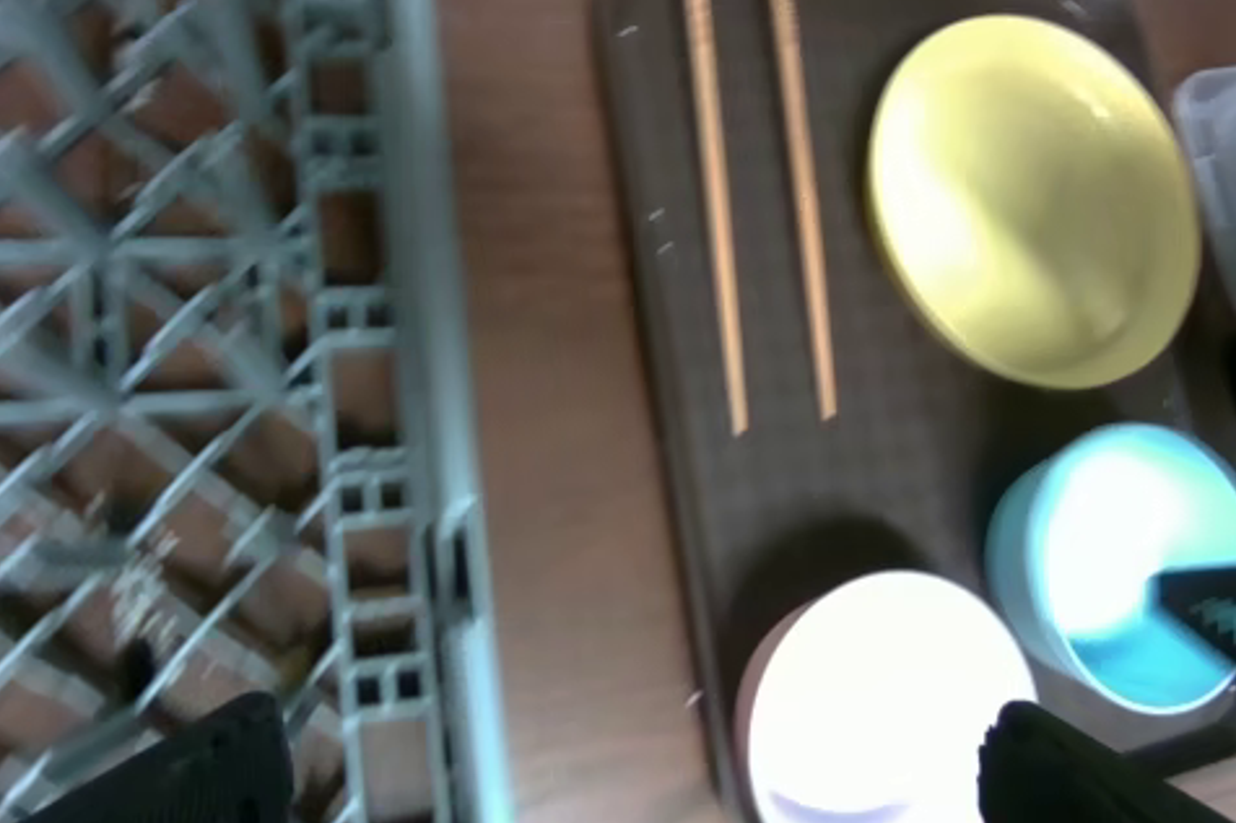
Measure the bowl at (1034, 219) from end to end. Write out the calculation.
Actual size: about 18.3 cm
Opposite edges: (961, 21), (1101, 381)
Size in pixels = sqrt((1101 - 961)^2 + (381 - 21)^2) = 386 px
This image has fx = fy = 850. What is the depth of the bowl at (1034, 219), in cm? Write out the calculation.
Depth = focal length * actual size / size in pixels = 850 * 18.3 / 386 = 40.3 cm
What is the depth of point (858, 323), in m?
0.38
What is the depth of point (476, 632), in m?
0.22
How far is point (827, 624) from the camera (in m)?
0.33
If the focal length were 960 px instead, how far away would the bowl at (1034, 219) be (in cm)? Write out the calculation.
Depth = focal length * actual size / size in pixels = 960 * 18.3 / 386 = 45.5 cm
